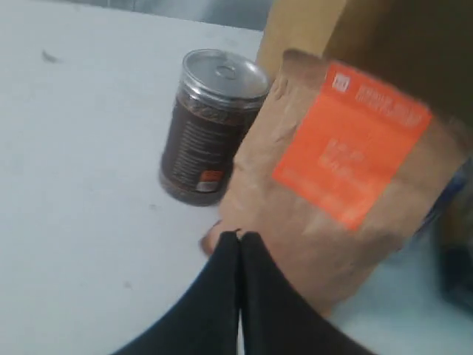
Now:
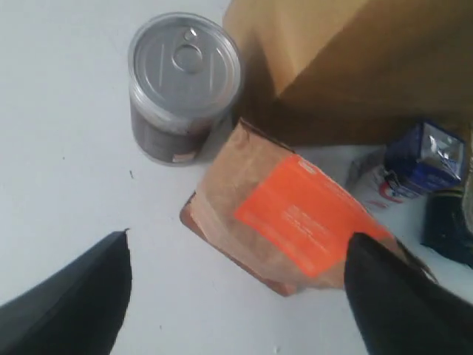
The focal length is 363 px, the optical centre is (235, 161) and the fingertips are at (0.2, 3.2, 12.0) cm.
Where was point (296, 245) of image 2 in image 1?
[337, 193]
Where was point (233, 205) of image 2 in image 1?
[272, 162]
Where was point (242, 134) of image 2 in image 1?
[281, 81]
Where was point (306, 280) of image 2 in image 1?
[347, 237]
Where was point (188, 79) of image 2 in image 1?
[228, 82]
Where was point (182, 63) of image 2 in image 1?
[222, 73]
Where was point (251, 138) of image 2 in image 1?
[289, 82]
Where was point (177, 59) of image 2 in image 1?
[219, 71]
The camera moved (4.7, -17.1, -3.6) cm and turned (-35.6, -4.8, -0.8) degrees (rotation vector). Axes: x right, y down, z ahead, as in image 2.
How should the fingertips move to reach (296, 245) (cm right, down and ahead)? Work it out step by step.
Match in image 1: (337, 193)
Lens distortion: small
With the camera's turn undone = (337, 193) rotated by (35.6, 4.8, 0.8) degrees = (392, -54)
Parallax in y = -54 - 245 = -299 px
Pixels from centre = -54 - 161 = -215 px
Depth = (focal length × move down - pixels from centre × move ahead) / parallax = (363 × (-17.1) - (-215) × (-3.6)) / (-299) = (-6207.3 - 774) / (-299) = -6981.3 / (-299) = 23.3 cm
Right of the camera = (x - centre x) × depth / focal length = (296 - 235) × 23.3 / 363 = 3.9 cm
Down from the camera = (y - centre y) × depth / focal length = (245 - 161) × 23.3 / 363 = 5.4 cm
From the fingertips = (right, down, depth) - fingertips = (3.9, 5.4, 23.3) - (0.2, 3.2, 12.0) = (3.7, 2.2, 11.3) cm
Between the fingers? no
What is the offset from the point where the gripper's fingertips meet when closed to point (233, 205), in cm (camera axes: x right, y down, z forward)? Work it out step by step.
Match in image 1: (272, 162)
Lens distortion: small
With the camera's turn undone = (272, 162) rotated by (35.6, 4.8, 0.8) degrees = (318, -99)
Parallax in y = -99 - 205 = -304 px
Pixels from centre = -99 - 161 = -260 px
Depth = (focal length × move down - pixels from centre × move ahead) / parallax = (363 × (-17.1) - (-260) × (-3.6)) / (-304) = (-6207.3 - 936) / (-304) = -7143.3 / (-304) = 23.5 cm
Right of the camera = (x - centre x) × depth / focal length = (233 - 235) × 23.5 / 363 = -0.1 cm
Down from the camera = (y - centre y) × depth / focal length = (205 - 161) × 23.5 / 363 = 2.8 cm
From the fingertips = (right, down, depth) - fingertips = (-0.1, 2.8, 23.5) - (0.2, 3.2, 12.0) = (-0.3, -0.4, 11.5) cm
Between the fingers? no
